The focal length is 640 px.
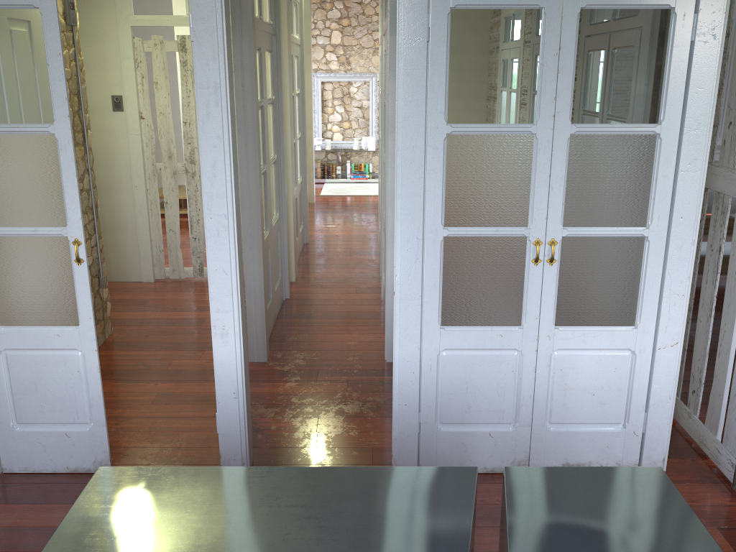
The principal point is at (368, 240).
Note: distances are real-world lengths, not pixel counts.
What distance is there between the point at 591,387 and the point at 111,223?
4311mm

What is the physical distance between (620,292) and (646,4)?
1178mm

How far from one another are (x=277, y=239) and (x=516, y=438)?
105 inches

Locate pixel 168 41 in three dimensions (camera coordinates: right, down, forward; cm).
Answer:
(-164, -164, 524)

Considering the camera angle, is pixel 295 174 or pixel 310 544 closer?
pixel 310 544

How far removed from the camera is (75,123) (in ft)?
13.1

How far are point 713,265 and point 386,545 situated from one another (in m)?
2.25

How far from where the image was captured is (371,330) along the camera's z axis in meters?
4.64

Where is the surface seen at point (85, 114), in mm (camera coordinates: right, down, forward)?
(-1838, -817, 4135)

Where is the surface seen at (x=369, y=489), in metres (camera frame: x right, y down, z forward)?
(0.01, 0.72, 1.83)

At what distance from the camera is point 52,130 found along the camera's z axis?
2.58 metres

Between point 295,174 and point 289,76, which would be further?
point 295,174

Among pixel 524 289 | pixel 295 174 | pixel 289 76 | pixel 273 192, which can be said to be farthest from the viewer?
pixel 295 174

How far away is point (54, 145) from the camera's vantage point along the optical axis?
261cm

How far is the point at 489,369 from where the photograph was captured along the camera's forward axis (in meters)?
2.86

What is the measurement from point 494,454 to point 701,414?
136cm

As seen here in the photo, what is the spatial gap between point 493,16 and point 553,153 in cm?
59

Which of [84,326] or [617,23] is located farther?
[84,326]

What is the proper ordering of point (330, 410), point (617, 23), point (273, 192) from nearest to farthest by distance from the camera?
point (617, 23) → point (330, 410) → point (273, 192)

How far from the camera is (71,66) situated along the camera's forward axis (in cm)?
395

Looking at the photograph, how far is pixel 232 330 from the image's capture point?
2789 mm

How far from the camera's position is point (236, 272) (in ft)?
8.97

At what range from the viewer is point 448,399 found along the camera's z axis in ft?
9.51
